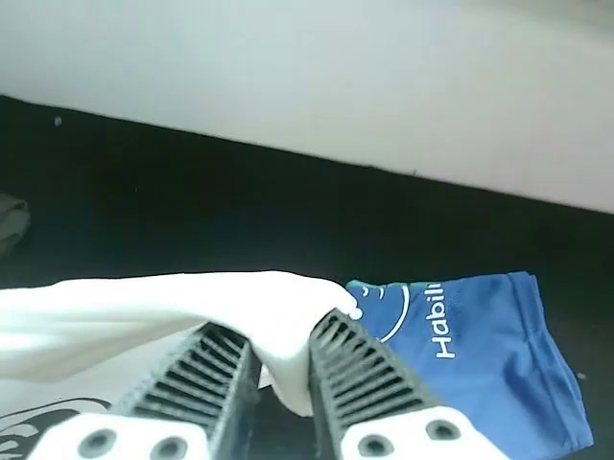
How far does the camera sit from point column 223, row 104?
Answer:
Estimated at 45.7 centimetres.
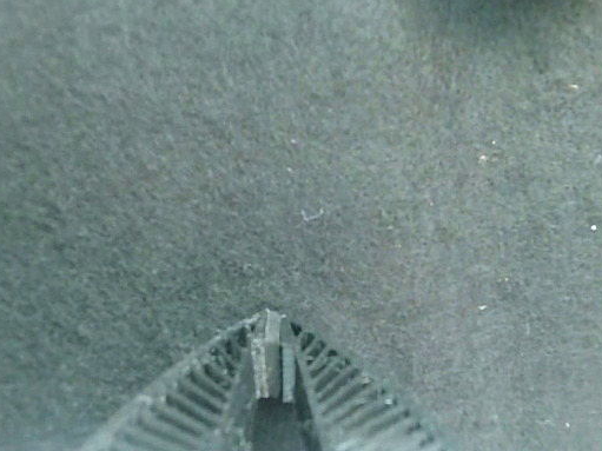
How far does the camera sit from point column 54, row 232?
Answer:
Estimated at 12.0 centimetres.
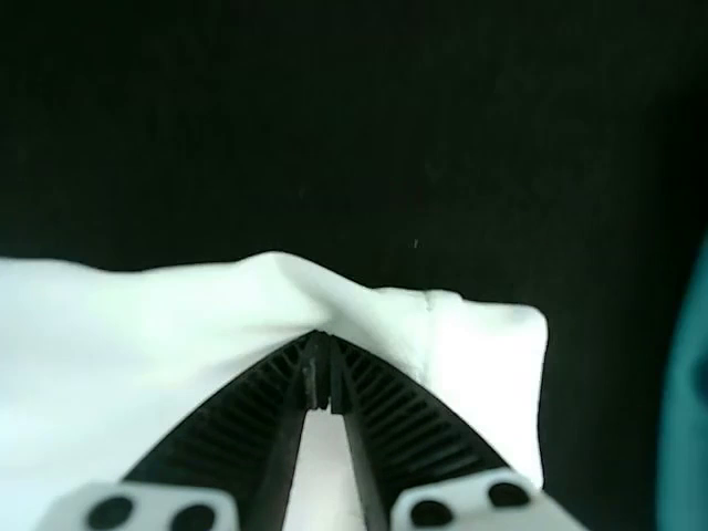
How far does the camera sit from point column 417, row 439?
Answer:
Estimated at 9.1 centimetres.
